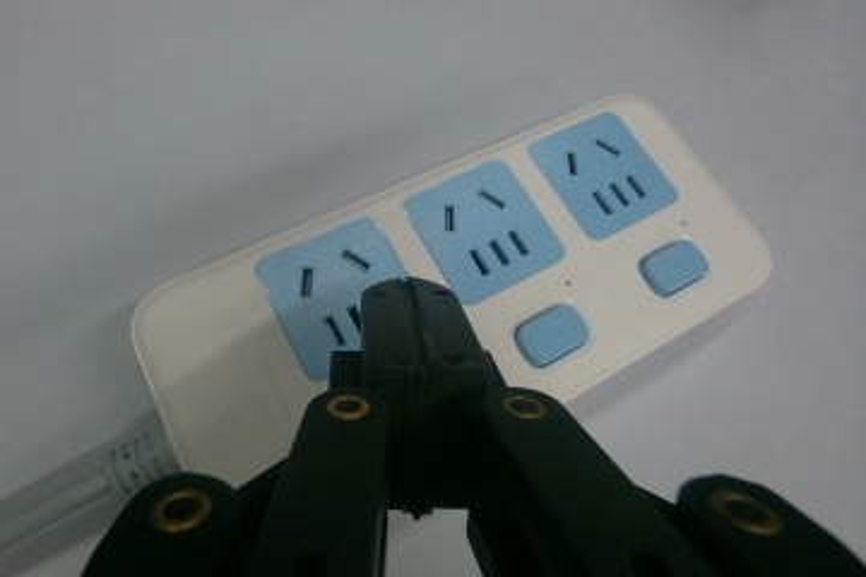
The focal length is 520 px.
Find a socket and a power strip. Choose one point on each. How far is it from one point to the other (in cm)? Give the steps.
Socket: pixel (484, 232), depth ≈ 13.9 cm
Power strip: pixel (578, 227), depth ≈ 14.2 cm
Offset in the image plane ≈ 2.6 cm
Depth offset = 14.2 - 13.9 = 0.3 cm
Total distance = √(offset in the image plane² + depth offset²) = √(2.6² + 0.3²) = 2.6 cm
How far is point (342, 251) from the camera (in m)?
0.13
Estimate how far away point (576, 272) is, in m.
0.14
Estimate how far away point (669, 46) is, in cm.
20.9
